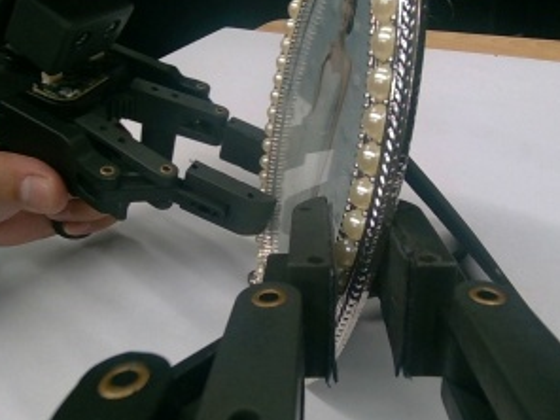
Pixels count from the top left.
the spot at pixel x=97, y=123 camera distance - 19cm
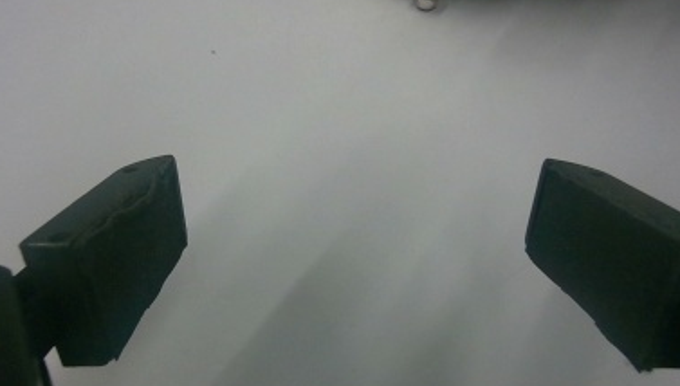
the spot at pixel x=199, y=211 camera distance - 14cm
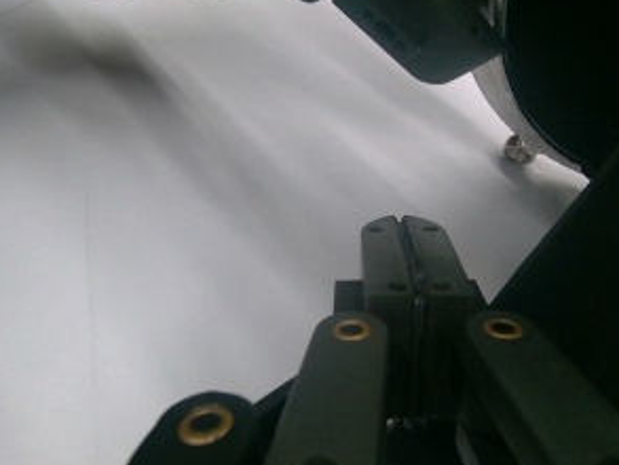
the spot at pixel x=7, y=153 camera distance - 17cm
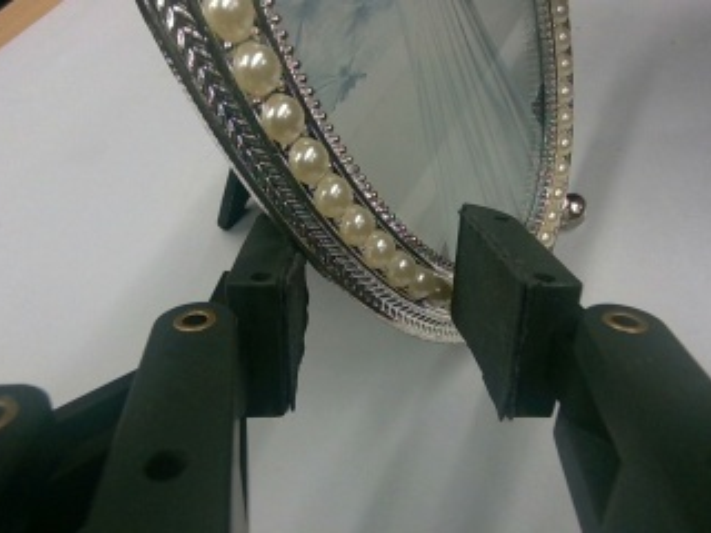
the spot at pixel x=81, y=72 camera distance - 28cm
